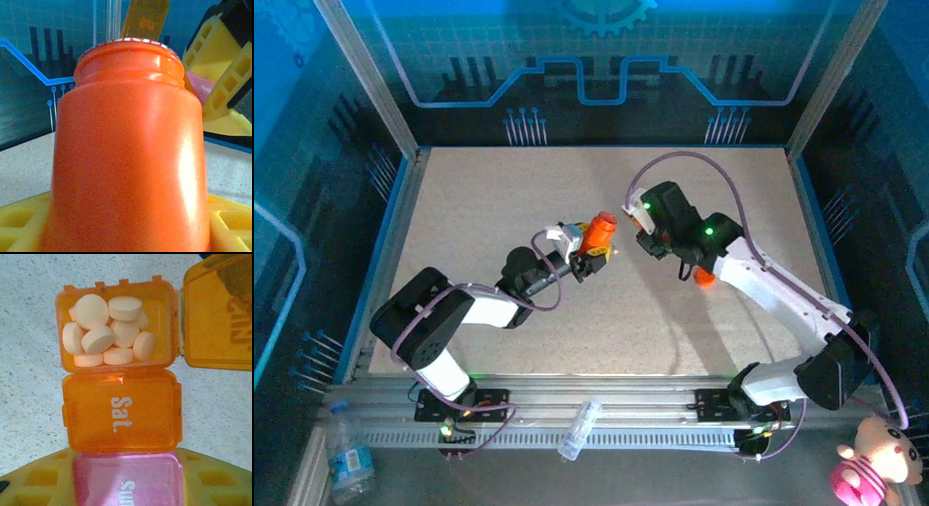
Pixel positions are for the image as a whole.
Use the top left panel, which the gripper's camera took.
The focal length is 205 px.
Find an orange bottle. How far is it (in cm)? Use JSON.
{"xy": [128, 157], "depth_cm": 5.2}
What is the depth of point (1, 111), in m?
0.509
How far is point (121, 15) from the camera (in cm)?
73.2
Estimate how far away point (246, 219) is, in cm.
6.4
